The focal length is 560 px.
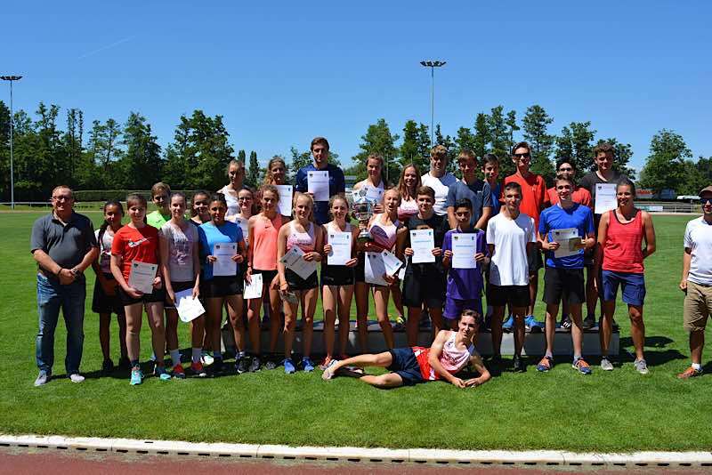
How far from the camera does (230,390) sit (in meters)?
5.93

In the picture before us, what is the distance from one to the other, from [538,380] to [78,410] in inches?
187

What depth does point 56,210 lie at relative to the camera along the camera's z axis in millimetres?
6047

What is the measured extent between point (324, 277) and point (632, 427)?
3.48 metres

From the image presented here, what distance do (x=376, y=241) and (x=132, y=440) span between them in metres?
3.34

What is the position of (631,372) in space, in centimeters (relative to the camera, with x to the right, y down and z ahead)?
(319, 156, 647)

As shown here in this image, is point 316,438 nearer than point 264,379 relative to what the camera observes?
Yes

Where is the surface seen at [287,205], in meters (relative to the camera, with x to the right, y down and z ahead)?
(-0.88, -0.40, 7.15)

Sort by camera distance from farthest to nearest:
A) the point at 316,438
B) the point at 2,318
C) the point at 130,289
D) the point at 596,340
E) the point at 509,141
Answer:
1. the point at 509,141
2. the point at 2,318
3. the point at 596,340
4. the point at 130,289
5. the point at 316,438

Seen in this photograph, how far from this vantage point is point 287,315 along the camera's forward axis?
6.49 m

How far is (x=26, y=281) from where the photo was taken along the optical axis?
1354 cm

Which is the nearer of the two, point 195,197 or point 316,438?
point 316,438

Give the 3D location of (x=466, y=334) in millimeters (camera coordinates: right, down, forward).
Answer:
(1195, 1051, 6027)

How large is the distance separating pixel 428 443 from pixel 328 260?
2582 mm

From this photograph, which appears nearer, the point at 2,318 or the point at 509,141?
the point at 2,318

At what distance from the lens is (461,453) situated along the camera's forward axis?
444cm

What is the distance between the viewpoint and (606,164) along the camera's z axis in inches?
282

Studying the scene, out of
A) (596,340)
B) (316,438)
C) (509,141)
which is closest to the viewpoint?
(316,438)

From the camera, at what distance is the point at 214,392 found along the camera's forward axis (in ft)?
19.2

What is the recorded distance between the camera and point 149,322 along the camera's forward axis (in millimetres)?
6258

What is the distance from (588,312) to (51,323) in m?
6.66

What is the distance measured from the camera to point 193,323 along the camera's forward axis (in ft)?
21.1

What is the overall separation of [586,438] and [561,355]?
255 centimetres
